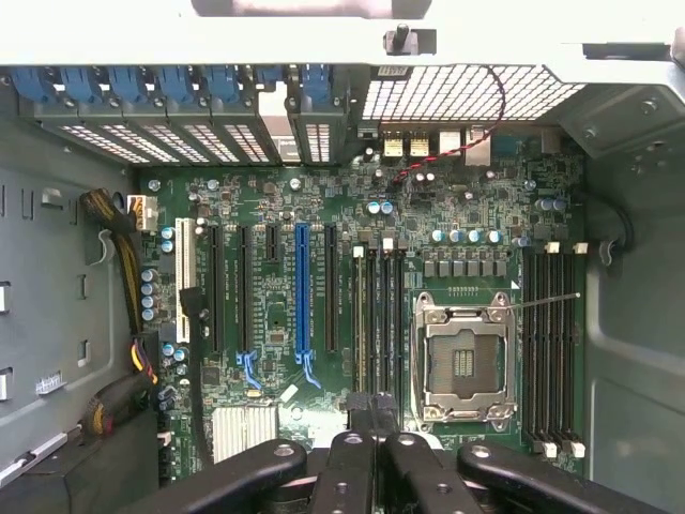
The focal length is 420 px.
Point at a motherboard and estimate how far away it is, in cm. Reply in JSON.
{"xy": [424, 289], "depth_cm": 30.5}
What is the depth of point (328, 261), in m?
0.293
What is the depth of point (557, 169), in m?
0.308
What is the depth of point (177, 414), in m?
0.303
